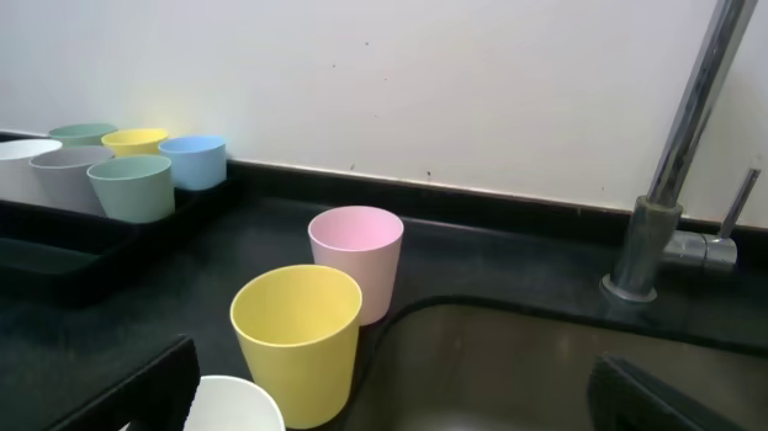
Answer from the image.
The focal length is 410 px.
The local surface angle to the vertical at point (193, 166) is 5 deg.
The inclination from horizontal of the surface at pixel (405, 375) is 2 deg.
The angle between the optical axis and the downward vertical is 63 deg.
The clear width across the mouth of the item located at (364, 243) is 65 millimetres.
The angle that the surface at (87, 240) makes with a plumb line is 2 deg.
